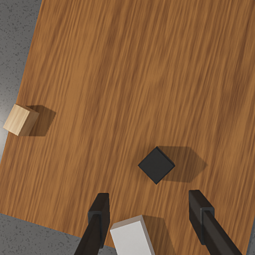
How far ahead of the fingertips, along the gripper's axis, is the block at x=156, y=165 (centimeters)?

Something like 8.3 cm.

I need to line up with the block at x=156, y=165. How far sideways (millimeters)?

11 mm to the right.

